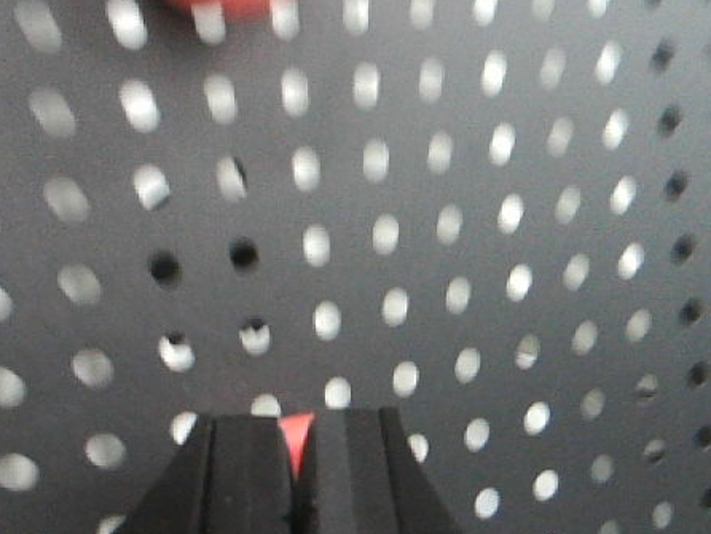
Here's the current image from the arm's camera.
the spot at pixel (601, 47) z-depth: 0.188 m.
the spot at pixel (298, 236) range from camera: 0.162 m.
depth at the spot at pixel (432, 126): 0.172 m.
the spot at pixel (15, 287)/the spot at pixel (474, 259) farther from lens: The spot at pixel (474, 259).
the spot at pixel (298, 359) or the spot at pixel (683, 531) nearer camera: The spot at pixel (298, 359).
